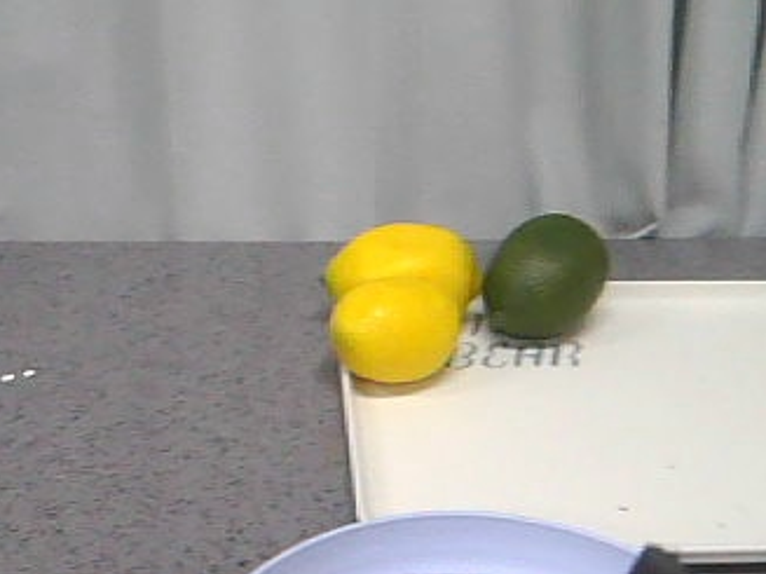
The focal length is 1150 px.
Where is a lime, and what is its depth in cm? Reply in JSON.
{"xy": [549, 265], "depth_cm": 64.4}
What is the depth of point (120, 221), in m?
0.787
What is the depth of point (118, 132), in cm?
75.2
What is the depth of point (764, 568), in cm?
50.8
